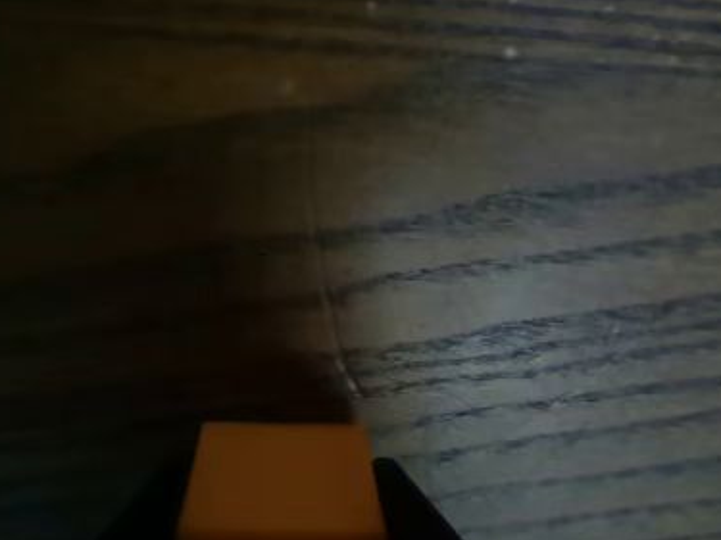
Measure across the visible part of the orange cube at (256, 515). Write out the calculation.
Real size ≈ 2.4 cm
Edges: (181, 515), (381, 515)
Size in the image = 381 - 181 = 200 px
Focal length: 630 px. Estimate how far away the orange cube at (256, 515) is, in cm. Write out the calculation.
Distance = focal length × real size / size in the image = 630 × 2.4 / 200 = 7.6 cm
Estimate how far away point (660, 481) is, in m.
0.110
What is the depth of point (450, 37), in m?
0.090
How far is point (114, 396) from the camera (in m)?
0.098
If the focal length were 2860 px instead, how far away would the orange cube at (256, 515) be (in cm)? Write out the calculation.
Distance = focal length × real size / size in the image = 2860 × 2.4 / 200 = 34.3 cm
